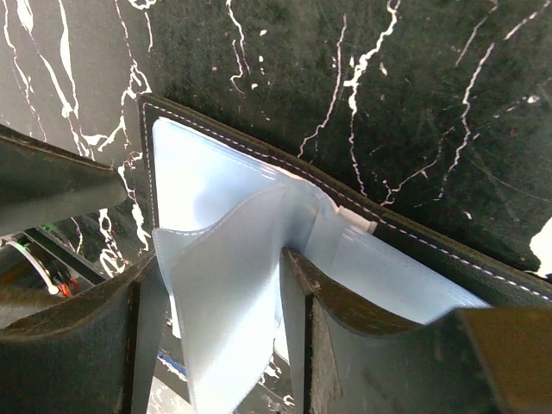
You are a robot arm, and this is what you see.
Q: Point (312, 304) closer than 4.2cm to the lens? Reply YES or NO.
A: NO.
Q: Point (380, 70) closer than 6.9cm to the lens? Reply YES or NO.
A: NO.
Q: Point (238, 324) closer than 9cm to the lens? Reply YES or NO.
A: NO.
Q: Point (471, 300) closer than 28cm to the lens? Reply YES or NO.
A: YES.
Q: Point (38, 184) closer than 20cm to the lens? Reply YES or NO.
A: YES.
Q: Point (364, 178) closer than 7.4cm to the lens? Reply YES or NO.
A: NO.
